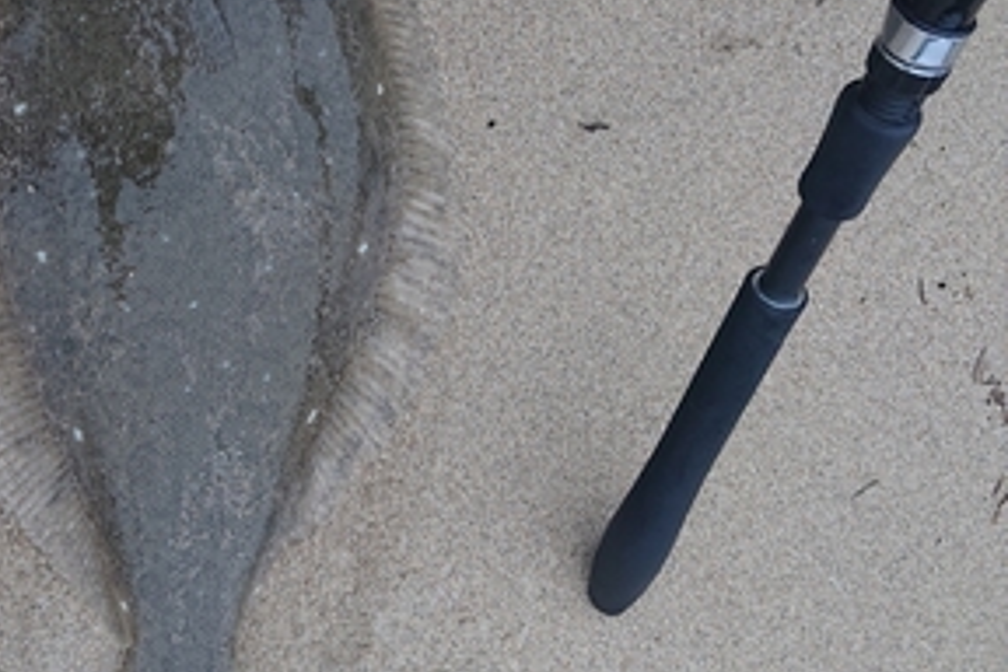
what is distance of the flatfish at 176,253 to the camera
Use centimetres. Approximately 82.0 cm
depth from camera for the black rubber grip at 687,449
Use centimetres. Approximately 82.0 cm
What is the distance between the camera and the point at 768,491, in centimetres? Approximately 90.3 cm
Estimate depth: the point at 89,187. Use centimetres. Approximately 82.5 cm
